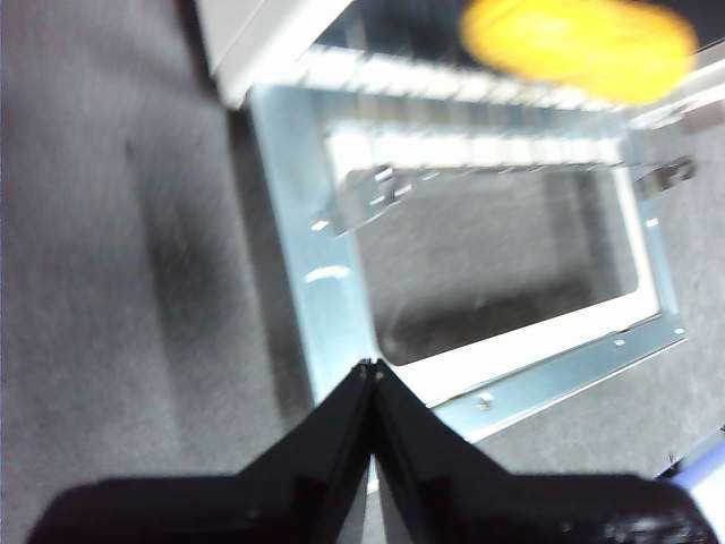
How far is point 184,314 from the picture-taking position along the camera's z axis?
0.696 ft

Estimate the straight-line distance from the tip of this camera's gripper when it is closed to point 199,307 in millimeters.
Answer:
119

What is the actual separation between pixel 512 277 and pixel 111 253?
0.234 m

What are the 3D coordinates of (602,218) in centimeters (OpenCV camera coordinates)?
(18.1, -4.3, 40.4)

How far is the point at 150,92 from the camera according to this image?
21.9cm

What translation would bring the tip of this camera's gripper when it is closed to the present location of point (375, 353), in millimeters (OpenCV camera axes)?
(1, 3, 83)

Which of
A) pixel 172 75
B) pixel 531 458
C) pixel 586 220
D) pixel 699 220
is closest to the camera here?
pixel 172 75

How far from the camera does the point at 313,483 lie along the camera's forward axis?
6.7 centimetres

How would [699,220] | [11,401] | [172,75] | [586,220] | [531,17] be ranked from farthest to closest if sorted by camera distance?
[699,220]
[586,220]
[172,75]
[531,17]
[11,401]

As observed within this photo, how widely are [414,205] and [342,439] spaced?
21.8 centimetres

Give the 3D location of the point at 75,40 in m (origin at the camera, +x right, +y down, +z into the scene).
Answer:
(-0.118, -0.093, 0.206)

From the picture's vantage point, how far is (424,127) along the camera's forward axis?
0.829ft

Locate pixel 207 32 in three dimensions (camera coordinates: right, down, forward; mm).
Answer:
(-62, -92, 198)

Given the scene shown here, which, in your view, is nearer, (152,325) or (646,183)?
(152,325)

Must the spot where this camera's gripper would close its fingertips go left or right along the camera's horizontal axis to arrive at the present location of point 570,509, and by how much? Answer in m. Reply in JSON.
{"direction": "right", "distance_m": 0.019}

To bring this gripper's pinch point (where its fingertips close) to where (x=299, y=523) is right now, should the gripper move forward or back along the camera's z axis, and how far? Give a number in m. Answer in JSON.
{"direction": "back", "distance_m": 0.065}

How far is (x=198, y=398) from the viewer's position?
0.210 meters

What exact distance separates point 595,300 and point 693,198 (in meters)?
0.214

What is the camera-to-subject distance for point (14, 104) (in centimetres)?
19.0

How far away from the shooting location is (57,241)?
0.190 m

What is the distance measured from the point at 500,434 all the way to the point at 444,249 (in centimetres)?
11.5

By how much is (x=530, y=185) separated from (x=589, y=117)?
0.056 metres

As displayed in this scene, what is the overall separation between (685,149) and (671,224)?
0.098 m

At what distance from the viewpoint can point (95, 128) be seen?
0.205m

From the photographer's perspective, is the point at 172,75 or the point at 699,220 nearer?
the point at 172,75

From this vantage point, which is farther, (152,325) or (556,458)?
(556,458)

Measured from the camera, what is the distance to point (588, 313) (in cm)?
30.8
